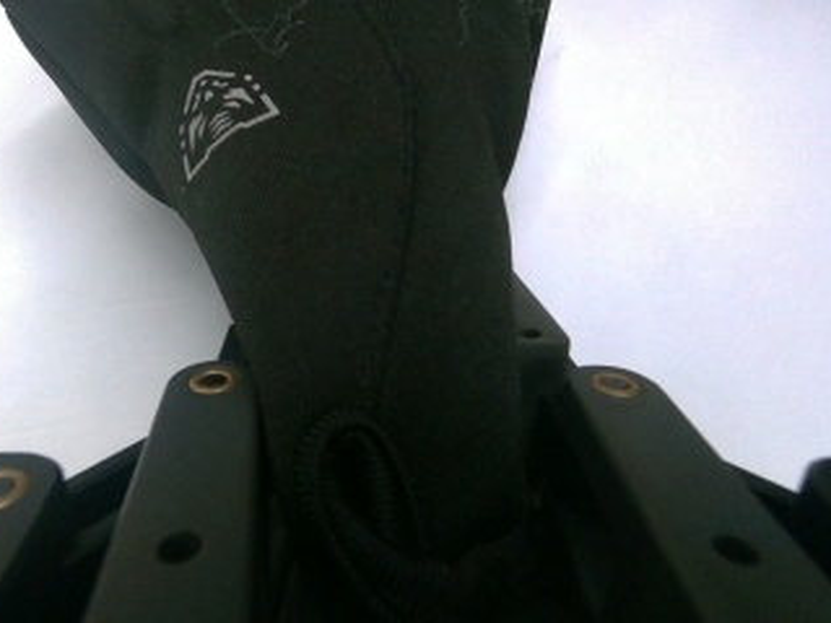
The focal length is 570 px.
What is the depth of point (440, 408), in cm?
7.1
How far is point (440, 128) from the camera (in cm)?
7.8
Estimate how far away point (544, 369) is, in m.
0.08
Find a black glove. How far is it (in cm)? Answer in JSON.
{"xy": [312, 120], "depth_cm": 7.7}
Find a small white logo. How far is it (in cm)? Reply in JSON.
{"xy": [229, 105], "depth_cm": 7.9}
